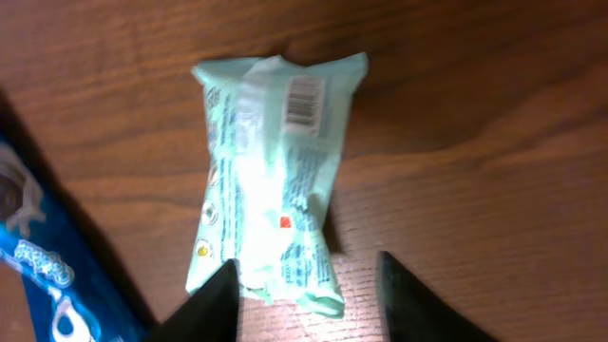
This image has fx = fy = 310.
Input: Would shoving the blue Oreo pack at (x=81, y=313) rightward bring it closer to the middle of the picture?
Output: Yes.
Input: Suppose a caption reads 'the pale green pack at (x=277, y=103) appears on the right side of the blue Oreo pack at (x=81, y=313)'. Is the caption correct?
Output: Yes.
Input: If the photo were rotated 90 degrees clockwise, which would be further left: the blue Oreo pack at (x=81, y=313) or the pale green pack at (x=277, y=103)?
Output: The blue Oreo pack.
